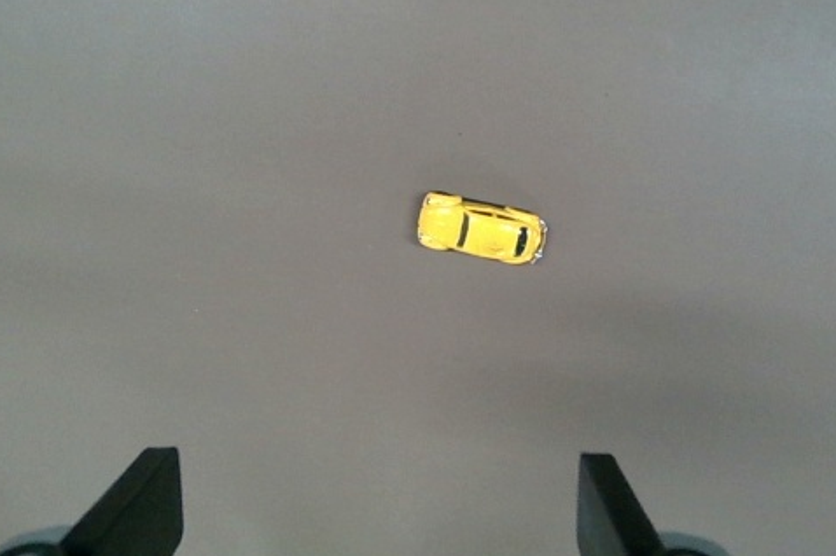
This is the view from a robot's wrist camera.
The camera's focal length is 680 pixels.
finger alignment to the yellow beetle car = 5.7 cm right; 0.6 cm up
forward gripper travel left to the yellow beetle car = 40.0 cm
